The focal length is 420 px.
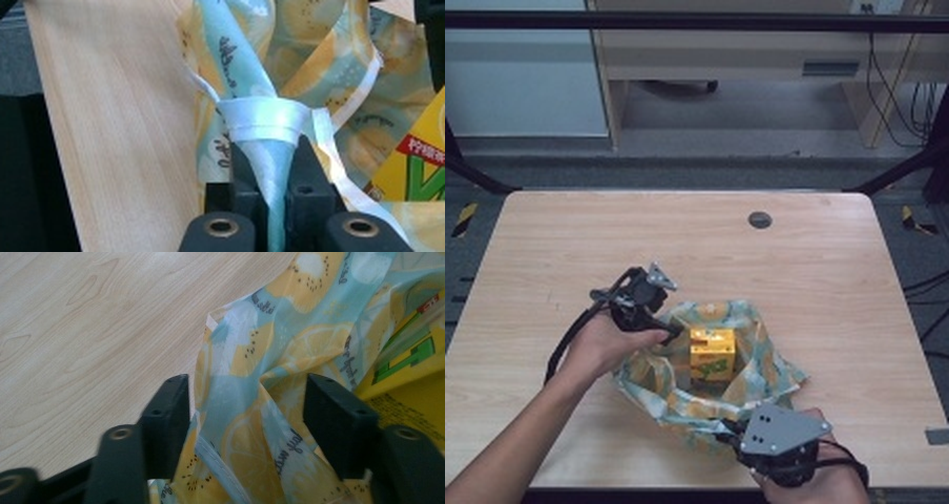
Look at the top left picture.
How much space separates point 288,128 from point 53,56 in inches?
10.03

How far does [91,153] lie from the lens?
25.1 centimetres

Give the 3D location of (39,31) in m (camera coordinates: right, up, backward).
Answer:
(-0.139, 0.072, -0.320)

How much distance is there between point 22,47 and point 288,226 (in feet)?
4.37

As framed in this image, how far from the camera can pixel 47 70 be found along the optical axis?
29.5 cm

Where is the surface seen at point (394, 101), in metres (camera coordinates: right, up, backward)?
(0.103, 0.015, -0.249)

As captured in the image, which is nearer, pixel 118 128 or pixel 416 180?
pixel 416 180

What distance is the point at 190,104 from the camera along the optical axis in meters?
0.29

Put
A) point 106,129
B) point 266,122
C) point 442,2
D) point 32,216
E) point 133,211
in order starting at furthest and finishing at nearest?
point 32,216
point 106,129
point 133,211
point 442,2
point 266,122

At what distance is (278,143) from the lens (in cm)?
9.2

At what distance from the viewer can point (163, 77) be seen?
30.3 centimetres

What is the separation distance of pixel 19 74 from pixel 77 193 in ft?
3.51

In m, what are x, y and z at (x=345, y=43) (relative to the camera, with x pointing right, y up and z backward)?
(0.054, 0.036, -0.184)

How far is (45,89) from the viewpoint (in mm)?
283

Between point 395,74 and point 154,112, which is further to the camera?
point 154,112

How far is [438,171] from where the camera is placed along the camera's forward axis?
0.19 meters

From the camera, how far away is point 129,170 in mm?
247

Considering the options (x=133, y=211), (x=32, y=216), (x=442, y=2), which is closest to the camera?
(x=442, y=2)

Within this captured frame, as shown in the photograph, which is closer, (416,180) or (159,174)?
(416,180)

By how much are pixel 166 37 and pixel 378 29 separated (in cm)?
16.4

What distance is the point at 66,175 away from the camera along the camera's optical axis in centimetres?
24.0

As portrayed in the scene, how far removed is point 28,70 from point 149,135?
1.06 m

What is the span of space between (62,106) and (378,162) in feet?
0.66
